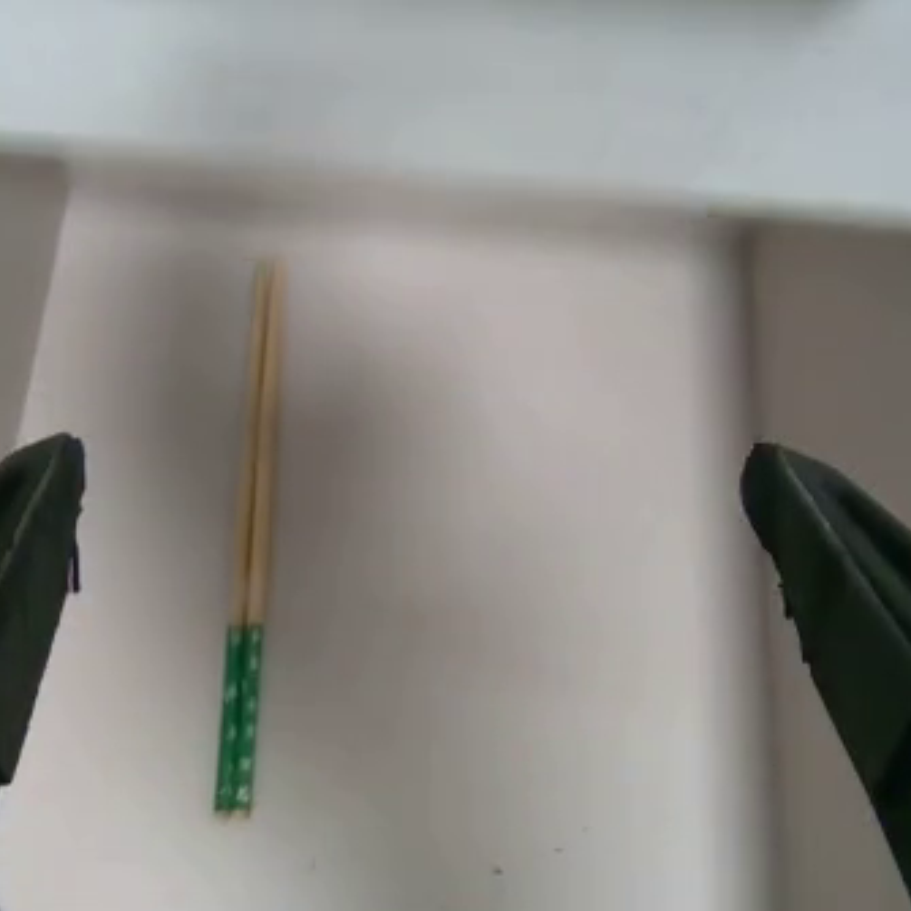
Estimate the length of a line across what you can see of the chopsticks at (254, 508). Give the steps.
True size ≈ 23.9 cm
Opposite edges: (232, 815), (273, 264)
Size in the image = √((273 − 232)² + (815 − 264)²) = 553 px
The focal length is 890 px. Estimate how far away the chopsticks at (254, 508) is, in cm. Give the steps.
Distance from the camera = focal length × true size / size in the image = 890 × 23.9 / 553 = 38.5 cm
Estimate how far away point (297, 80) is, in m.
0.20
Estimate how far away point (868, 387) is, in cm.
29.6
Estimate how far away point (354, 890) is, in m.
0.33
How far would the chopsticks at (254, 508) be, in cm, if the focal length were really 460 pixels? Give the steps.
Distance from the camera = focal length × true size / size in the image = 460 × 23.9 / 553 = 19.9 cm
